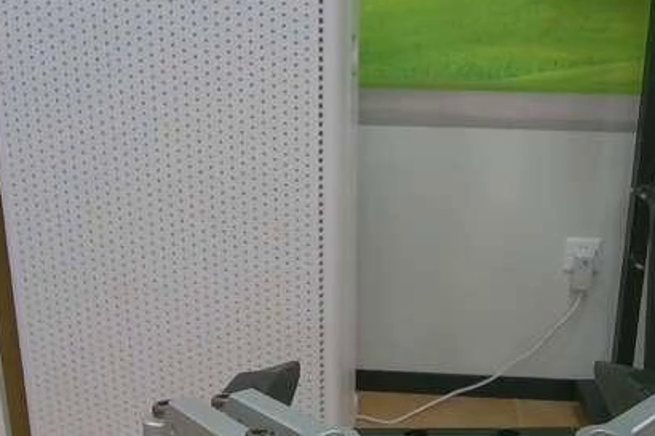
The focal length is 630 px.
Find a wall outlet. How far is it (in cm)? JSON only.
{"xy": [582, 251], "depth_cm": 152.3}
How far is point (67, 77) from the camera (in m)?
0.961
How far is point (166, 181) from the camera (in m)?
0.995
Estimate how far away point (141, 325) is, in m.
1.055
